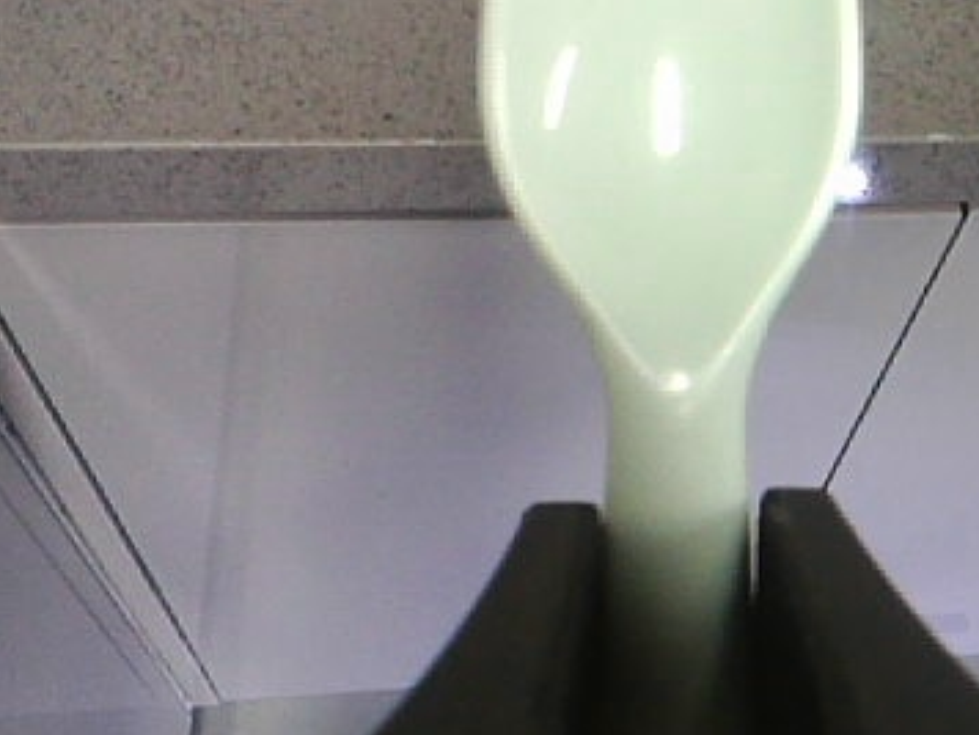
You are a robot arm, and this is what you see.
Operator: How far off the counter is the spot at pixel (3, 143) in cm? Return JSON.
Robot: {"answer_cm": 0.0}
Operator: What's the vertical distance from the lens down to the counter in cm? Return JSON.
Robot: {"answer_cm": 38.8}
